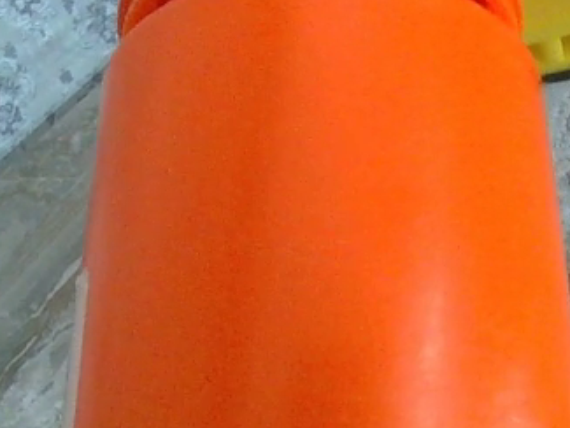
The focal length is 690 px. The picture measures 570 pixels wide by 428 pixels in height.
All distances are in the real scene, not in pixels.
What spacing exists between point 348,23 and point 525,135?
2.2cm

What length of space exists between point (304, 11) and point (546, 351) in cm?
3.8

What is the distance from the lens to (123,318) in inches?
2.37

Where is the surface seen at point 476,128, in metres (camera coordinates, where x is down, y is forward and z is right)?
(-0.008, 0.064, 0.018)

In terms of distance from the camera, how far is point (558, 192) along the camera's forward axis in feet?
1.41

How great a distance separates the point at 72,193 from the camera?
0.48 m

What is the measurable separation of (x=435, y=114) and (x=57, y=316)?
0.39m

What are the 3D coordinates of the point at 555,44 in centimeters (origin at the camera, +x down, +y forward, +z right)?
(-3.8, 15.3, 6.1)

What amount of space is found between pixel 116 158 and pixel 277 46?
2.0 centimetres

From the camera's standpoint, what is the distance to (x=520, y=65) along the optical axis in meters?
0.07

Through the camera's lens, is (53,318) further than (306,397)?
Yes

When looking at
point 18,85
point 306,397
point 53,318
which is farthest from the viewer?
point 18,85

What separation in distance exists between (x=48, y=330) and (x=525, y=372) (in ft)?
1.29

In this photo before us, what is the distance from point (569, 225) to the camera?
411 mm

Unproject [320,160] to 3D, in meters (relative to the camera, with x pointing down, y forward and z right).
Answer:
(-0.005, 0.059, 0.003)

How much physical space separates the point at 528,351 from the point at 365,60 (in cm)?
3.0

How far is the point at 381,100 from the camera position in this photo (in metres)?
0.06

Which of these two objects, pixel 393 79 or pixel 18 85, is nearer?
pixel 393 79

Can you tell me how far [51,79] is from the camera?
0.53 meters

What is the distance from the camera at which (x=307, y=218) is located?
0.06m

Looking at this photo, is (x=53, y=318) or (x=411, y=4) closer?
(x=411, y=4)

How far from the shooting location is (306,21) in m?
0.06

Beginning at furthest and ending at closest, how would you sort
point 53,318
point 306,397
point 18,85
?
point 18,85
point 53,318
point 306,397
